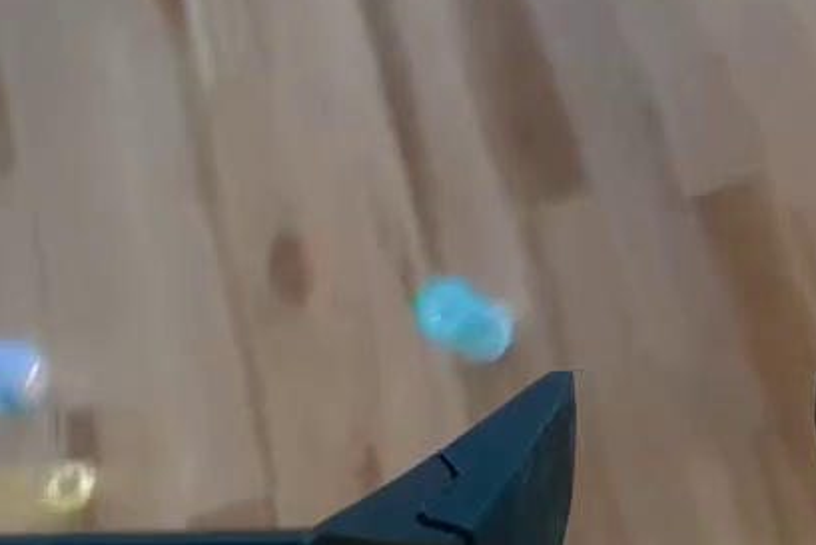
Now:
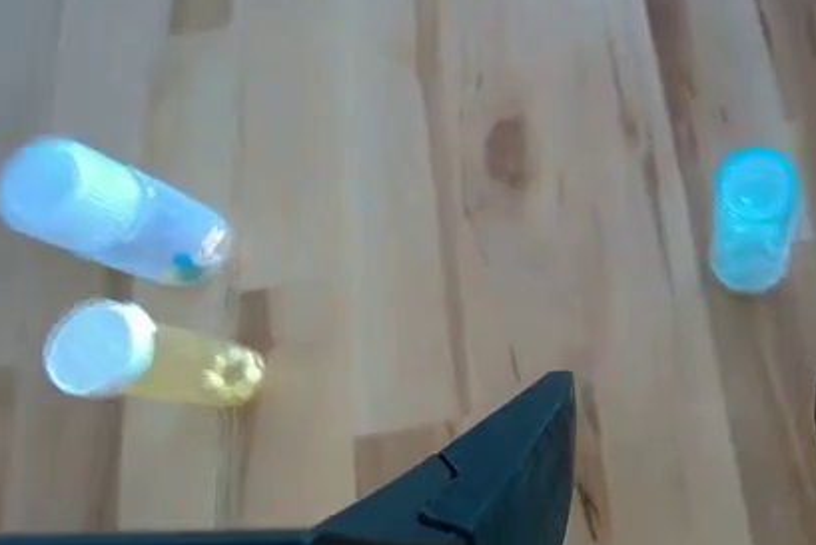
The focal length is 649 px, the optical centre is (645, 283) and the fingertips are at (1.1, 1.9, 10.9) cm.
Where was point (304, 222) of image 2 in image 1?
[114, 348]
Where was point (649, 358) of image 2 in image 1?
[416, 424]
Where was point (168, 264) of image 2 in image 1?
out of view
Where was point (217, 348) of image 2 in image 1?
[52, 467]
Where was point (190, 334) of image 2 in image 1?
[22, 462]
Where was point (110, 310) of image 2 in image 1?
out of view
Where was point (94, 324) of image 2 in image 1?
out of view
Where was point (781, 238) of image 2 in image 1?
[507, 316]
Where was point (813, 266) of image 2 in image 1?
[534, 331]
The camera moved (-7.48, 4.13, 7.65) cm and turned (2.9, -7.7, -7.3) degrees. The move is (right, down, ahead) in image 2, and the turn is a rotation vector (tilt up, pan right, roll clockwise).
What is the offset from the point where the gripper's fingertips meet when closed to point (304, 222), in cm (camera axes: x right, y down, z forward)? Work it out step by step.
Same point in image 1: (114, 348)
Lens distortion: small
Corrected for the turn = (114, 348) rotated by (-2.9, 7.7, 7.3) degrees = (239, 317)
Disparity in y = 317 - 222 = 95 px
Pixels from centre = 317 - 283 = 34 px
Depth = (focal length · move down - pixels from centre · move ahead) / disparity = (649 · 4.13 - 34 · 7.65) / 95 = (2680.37 - 260.1) / 95 = 2420.27 / 95 = 25.5 cm
Right of the camera = (x - centre x) · depth / focal length = (304 - 645) · 25.5 / 649 = -13.4 cm
Down from the camera = (y - centre y) · depth / focal length = (222 - 283) · 25.5 / 649 = -2.4 cm
From the fingertips = (right, down, depth) - fingertips = (-13.4, -2.4, 25.5) - (1.1, 1.9, 10.9) = (-14.5, -4.3, 14.6) cm
Is that point where the fingertips would close? no
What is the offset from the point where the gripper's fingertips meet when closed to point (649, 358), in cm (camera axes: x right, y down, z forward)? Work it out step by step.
Same point in image 1: (416, 424)
Lens distortion: small
Corrected for the turn = (416, 424) rotated by (-2.9, 7.7, 7.3) degrees = (491, 428)
Disparity in x = 491 - 649 = -158 px
Pixels from centre = 491 - 645 = -154 px
Depth = (focal length · move right - pixels from centre · move ahead) / disparity = (649 · (-7.48) - (-154) · 7.65) / (-158) = (-4854.52 - (-1178.1)) / (-158) = -3676.42 / (-158) = 23.3 cm
Right of the camera = (x - centre x) · depth / focal length = (649 - 645) · 23.3 / 649 = 0.1 cm
Down from the camera = (y - centre y) · depth / focal length = (358 - 283) · 23.3 / 649 = 2.7 cm
From the fingertips = (right, down, depth) - fingertips = (0.1, 2.7, 23.3) - (1.1, 1.9, 10.9) = (-1.0, 0.8, 12.4) cm
Is that point where the fingertips would close? no
